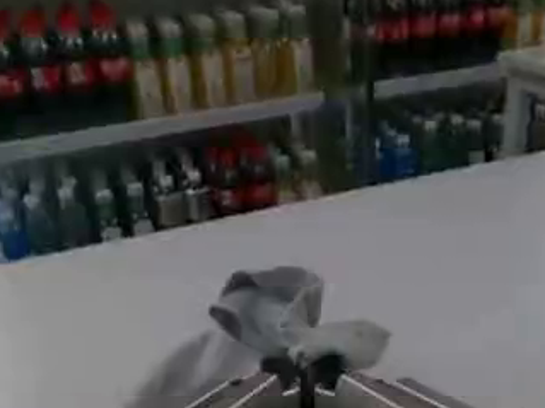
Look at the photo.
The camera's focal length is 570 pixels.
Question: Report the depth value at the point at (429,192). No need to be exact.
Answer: 60 cm

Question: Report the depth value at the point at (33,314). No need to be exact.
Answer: 44 cm

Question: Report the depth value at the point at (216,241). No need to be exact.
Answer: 53 cm

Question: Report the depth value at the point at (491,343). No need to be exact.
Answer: 36 cm

